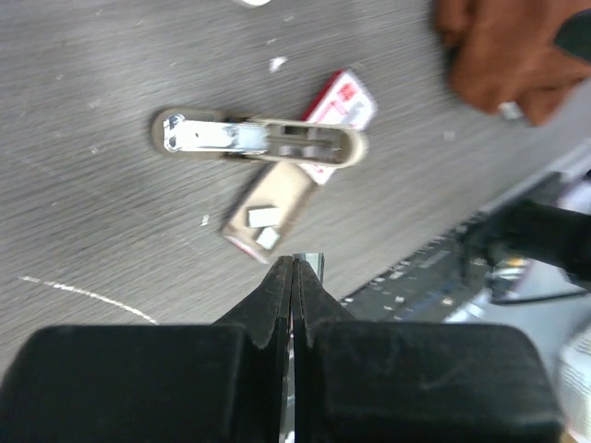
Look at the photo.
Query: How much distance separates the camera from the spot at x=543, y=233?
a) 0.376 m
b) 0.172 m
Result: a) 0.376 m
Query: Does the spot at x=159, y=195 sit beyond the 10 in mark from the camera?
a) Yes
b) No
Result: b) No
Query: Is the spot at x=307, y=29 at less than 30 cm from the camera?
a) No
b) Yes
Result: b) Yes
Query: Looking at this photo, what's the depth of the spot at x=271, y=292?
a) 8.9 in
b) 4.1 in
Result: b) 4.1 in
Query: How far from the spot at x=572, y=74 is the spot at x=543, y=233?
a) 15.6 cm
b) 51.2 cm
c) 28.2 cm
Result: a) 15.6 cm
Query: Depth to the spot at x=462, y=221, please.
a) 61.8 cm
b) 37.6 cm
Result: b) 37.6 cm
